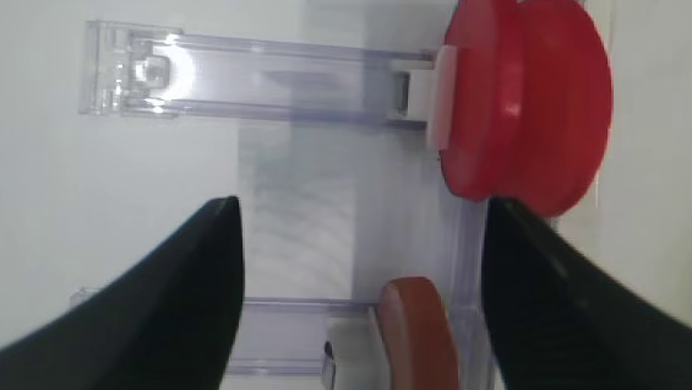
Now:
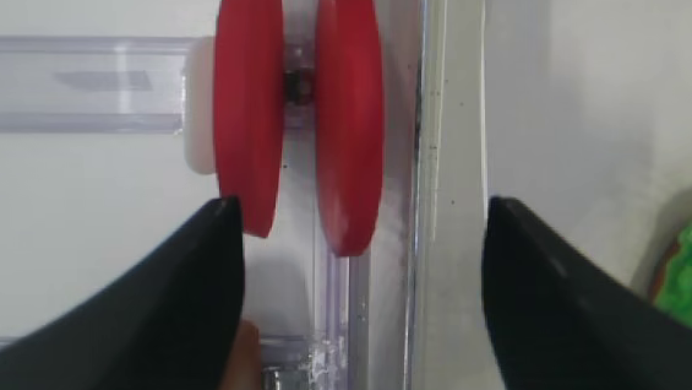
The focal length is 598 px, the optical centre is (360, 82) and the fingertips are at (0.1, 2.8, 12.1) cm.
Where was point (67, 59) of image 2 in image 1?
[271, 59]
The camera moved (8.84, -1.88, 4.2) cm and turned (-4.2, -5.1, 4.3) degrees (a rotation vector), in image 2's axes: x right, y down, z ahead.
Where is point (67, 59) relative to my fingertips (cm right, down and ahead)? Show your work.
Same point in image 1: (271, 59)
Lens distortion: small
Without the rotation = (271, 59) rotated by (4.2, 5.1, -4.3) degrees = (321, 20)
Parallax in x = 321 - 67 = 254 px
Pixels from centre = 321 - 360 = -39 px
Depth = (focal length * move right - pixels from centre * move ahead) / parallax = (598 * 8.84 - (-39) * 4.2) / 254 = (5286.32 - (-163.8)) / 254 = 5450.12 / 254 = 21.5 cm
Right of the camera = (x - centre x) * depth / focal length = (67 - 360) * 21.5 / 598 = -10.5 cm
Down from the camera = (y - centre y) * depth / focal length = (59 - 82) * 21.5 / 598 = -0.8 cm
From the fingertips = (right, down, depth) - fingertips = (-10.5, -0.8, 21.5) - (0.1, 2.8, 12.1) = (-10.6, -3.6, 9.4) cm
Would the fingertips close on that exact spot? no
